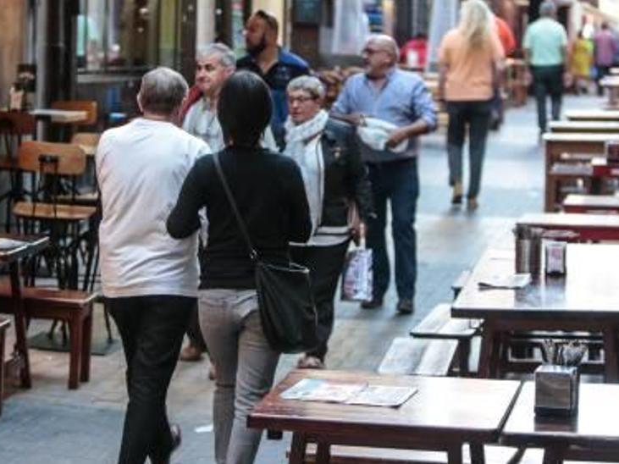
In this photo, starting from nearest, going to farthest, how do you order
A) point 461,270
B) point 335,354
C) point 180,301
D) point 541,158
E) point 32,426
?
point 180,301 → point 32,426 → point 335,354 → point 461,270 → point 541,158

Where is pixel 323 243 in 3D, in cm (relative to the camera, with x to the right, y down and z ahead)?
(8, 6, 1108)

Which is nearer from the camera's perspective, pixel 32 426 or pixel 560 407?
pixel 560 407

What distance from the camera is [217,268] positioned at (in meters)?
8.22

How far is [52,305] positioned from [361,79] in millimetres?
3633

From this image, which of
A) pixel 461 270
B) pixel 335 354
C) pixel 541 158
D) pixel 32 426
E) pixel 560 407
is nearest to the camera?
pixel 560 407

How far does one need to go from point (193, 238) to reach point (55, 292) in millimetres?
3281

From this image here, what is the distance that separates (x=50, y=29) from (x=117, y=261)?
9775mm

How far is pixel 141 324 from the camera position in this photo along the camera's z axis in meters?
8.51

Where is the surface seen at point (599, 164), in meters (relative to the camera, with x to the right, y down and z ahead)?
(2.21, -0.51, 16.21)

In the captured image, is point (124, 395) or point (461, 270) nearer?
point (124, 395)

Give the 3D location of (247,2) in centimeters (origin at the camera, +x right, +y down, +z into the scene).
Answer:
(-65, -243, 2227)

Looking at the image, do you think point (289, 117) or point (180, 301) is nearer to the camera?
point (180, 301)

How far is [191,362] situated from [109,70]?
26.7ft

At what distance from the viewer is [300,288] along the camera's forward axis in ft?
27.0

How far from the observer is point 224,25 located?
20.0m

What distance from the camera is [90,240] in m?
13.9

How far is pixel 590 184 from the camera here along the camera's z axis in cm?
1764

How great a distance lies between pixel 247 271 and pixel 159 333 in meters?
0.50

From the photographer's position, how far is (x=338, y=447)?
7690mm

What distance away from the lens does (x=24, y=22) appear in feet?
57.8

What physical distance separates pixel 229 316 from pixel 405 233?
6.38m

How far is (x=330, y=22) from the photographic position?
24.2m
